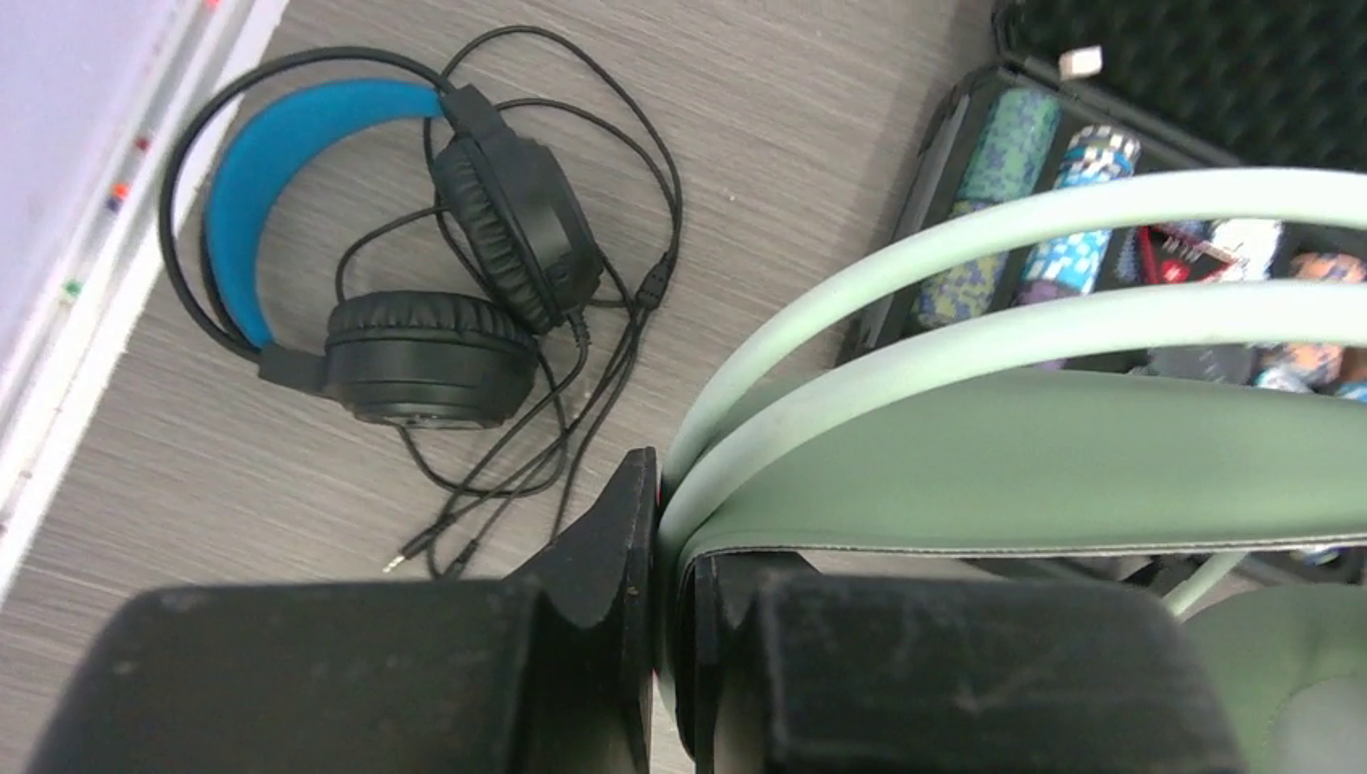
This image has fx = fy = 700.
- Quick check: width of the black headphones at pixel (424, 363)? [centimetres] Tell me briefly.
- Side to side, the width of the black headphones at pixel (424, 363) is about 19.9 cm.
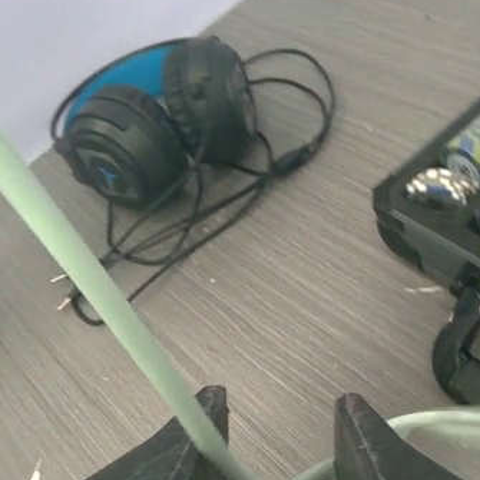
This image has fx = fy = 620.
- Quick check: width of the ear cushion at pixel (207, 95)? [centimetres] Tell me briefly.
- Side to side, the width of the ear cushion at pixel (207, 95) is about 6.7 cm.
